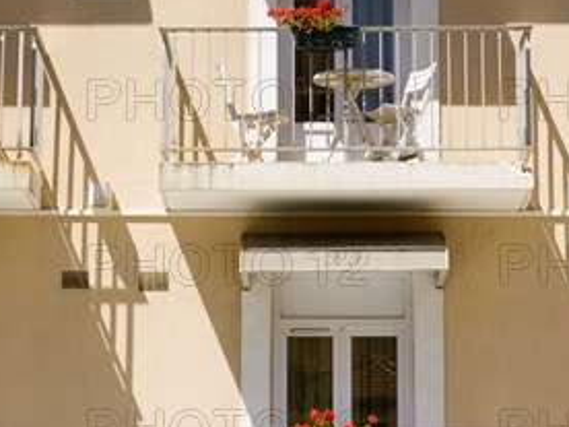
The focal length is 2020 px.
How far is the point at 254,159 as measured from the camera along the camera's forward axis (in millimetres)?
15089

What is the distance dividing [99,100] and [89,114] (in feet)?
0.45

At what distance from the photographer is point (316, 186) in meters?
14.5

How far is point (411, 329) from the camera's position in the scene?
15.3 meters

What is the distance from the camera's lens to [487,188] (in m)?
14.5

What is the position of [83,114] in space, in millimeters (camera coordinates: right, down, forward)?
(-1544, -760, 15471)

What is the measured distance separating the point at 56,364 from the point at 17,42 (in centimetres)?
249

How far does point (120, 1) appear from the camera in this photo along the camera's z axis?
15629 mm

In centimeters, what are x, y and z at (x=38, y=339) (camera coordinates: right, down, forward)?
(-185, 94, 1518)

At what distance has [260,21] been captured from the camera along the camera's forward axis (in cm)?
1549

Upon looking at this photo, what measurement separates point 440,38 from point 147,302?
3.02 meters

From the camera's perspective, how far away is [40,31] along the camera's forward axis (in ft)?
51.0

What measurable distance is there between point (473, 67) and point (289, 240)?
6.61 ft

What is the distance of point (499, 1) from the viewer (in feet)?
51.1

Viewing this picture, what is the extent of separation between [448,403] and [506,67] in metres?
2.61

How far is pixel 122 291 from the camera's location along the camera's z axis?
15.2 meters

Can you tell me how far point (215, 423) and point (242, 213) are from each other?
1.58 metres

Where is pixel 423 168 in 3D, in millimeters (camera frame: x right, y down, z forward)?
(999, -326, 14464)
